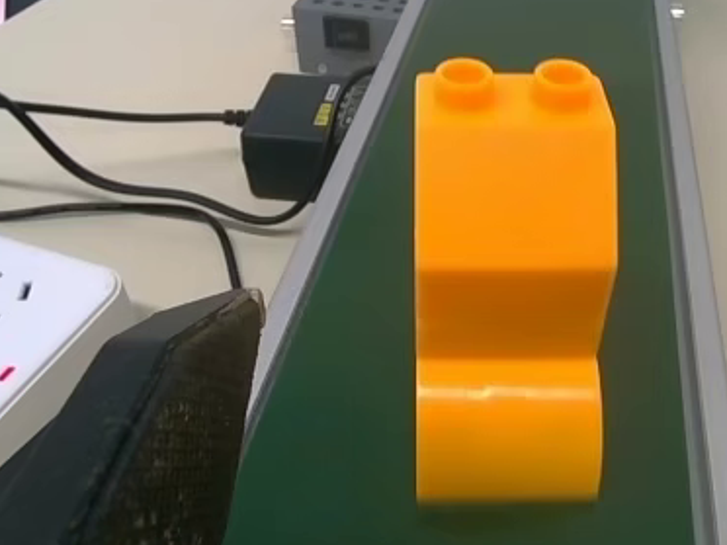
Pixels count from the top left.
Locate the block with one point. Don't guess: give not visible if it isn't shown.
x=507, y=284
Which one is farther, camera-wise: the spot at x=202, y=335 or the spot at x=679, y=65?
spot at x=679, y=65
